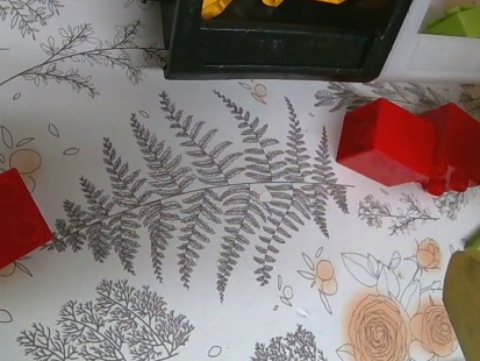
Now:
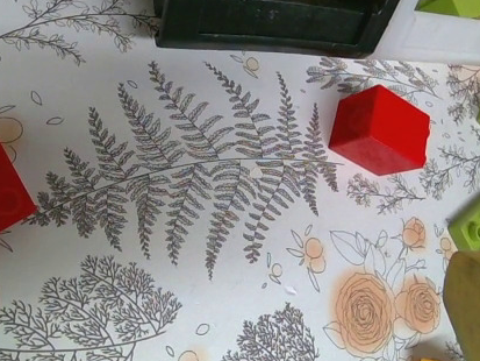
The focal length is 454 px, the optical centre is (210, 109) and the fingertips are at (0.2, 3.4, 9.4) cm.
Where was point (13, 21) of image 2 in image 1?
[32, 59]
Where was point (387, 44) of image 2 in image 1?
[393, 67]
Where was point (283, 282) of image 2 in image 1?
[294, 304]
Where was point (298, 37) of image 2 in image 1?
[302, 65]
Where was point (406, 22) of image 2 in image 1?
[410, 45]
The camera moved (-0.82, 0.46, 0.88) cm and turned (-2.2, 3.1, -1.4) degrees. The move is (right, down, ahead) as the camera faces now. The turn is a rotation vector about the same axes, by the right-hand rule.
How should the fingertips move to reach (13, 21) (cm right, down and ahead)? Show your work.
Match in image 1: (32, 59)
Lens distortion: small
Without the rotation = (32, 59) rotated by (2.2, -3.1, 1.4) degrees = (4, 35)
Parallax in y = 35 - 21 = 14 px
Pixels from centre = 35 - 109 = -74 px
Depth = (focal length * move down - pixels from centre * move ahead) / parallax = (454 * 0.46 - (-74) * 0.88) / 14 = (208.84 - (-65.12)) / 14 = 273.96 / 14 = 19.6 cm
Right of the camera = (x - centre x) * depth / focal length = (13 - 210) * 19.6 / 454 = -8.5 cm
Down from the camera = (y - centre y) * depth / focal length = (21 - 109) * 19.6 / 454 = -3.8 cm
From the fingertips = (right, down, depth) - fingertips = (-8.5, -3.8, 19.6) - (0.2, 3.4, 9.4) = (-8.7, -7.2, 10.2) cm
If I closed now, would that point be between the fingertips? no
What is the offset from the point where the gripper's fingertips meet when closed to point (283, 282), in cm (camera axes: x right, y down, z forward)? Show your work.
Match in image 1: (294, 304)
Lens distortion: small
Without the rotation = (294, 304) rotated by (2.2, -3.1, 1.4) degrees = (263, 284)
Parallax in x = 263 - 283 = -20 px
Pixels from centre = 263 - 210 = 53 px
Depth = (focal length * move right - pixels from centre * move ahead) / parallax = (454 * (-0.82) - 53 * 0.88) / (-20) = (-372.28 - 46.64) / (-20) = -418.92 / (-20) = 20.9 cm
Right of the camera = (x - centre x) * depth / focal length = (283 - 210) * 20.9 / 454 = 3.4 cm
Down from the camera = (y - centre y) * depth / focal length = (282 - 109) * 20.9 / 454 = 8.0 cm
From the fingertips = (right, down, depth) - fingertips = (3.4, 8.0, 20.9) - (0.2, 3.4, 9.4) = (3.2, 4.6, 11.5) cm
If I closed now, would that point be between the fingertips? no
